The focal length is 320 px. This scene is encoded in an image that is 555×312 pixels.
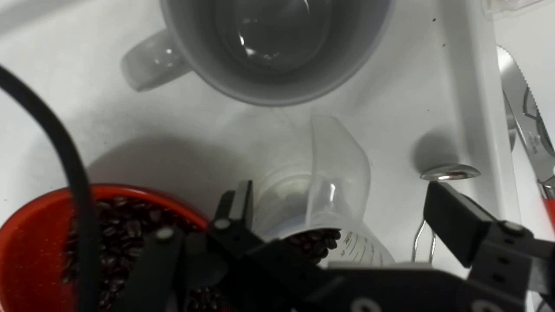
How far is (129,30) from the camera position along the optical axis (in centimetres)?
20.1

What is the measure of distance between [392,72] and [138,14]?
0.167m

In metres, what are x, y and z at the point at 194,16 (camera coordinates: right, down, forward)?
(-0.035, -0.059, 0.134)

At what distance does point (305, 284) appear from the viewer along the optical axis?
81mm

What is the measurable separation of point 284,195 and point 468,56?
0.495 ft

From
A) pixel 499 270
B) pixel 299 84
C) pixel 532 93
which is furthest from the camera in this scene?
pixel 532 93

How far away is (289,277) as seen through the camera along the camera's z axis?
0.275 ft

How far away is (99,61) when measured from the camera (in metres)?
0.206

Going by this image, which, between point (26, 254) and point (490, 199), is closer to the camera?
point (26, 254)

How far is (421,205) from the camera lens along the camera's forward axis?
24.7 cm

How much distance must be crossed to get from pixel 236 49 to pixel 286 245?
14.4cm

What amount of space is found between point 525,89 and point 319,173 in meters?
0.150

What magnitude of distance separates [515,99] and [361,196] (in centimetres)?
12.3

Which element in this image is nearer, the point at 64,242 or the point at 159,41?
the point at 159,41

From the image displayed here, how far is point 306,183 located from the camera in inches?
9.43

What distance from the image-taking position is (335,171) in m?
0.236

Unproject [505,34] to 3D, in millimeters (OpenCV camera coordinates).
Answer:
(147, -79, 205)

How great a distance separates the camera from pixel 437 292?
8.8 centimetres

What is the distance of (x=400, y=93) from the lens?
0.219m

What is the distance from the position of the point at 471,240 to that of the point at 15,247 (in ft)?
0.799

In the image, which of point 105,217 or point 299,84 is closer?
point 299,84

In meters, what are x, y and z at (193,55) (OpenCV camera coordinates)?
(-0.030, -0.036, 0.115)

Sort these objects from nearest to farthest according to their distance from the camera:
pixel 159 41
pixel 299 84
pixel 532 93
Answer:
pixel 299 84
pixel 159 41
pixel 532 93
